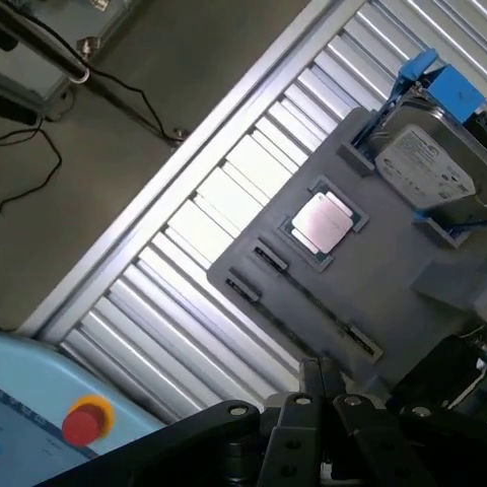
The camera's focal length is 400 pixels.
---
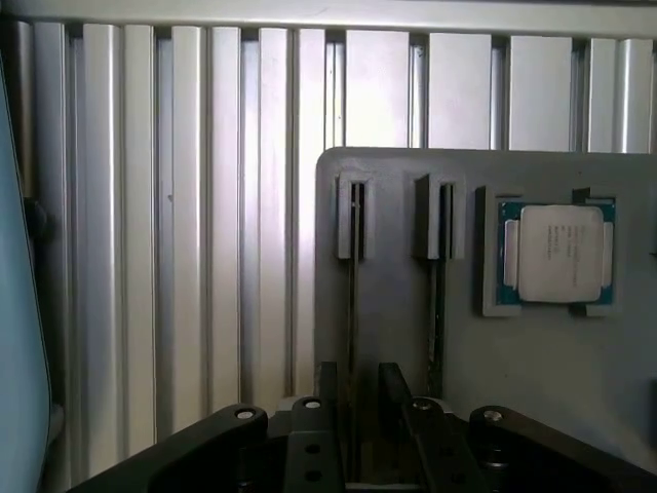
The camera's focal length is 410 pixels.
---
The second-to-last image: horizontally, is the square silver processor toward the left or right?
Right.

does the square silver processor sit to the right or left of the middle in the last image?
Right.

